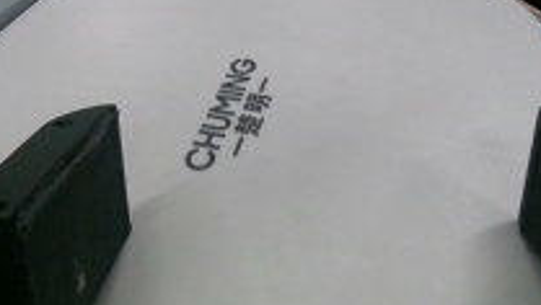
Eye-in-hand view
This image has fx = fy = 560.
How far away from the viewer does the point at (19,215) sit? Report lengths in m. 0.069 meters
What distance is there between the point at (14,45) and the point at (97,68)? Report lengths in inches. 1.2 inches
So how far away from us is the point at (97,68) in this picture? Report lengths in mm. 144 millimeters
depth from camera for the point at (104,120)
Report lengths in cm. 9.5 centimeters
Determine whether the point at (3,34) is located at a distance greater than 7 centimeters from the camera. yes
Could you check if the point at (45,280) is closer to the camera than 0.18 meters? yes
